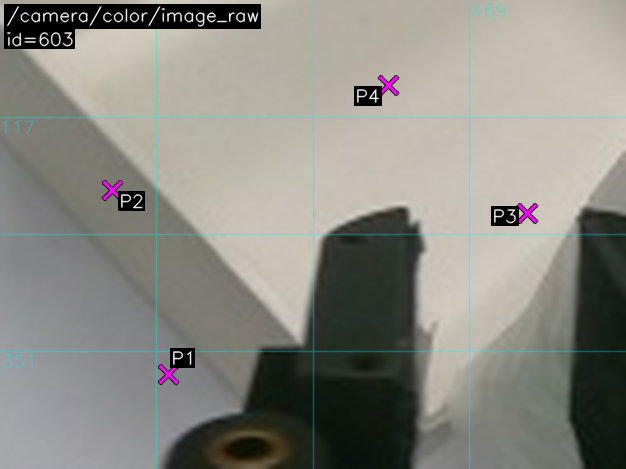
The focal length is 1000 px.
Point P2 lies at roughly 11.7 inches from the camera.
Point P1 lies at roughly 12.8 inches from the camera.
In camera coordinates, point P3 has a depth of 15.3 inches.
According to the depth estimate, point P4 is 16.1 inches from the camera.
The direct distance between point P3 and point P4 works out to 3.0 inches.
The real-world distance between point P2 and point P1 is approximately 2.6 inches.
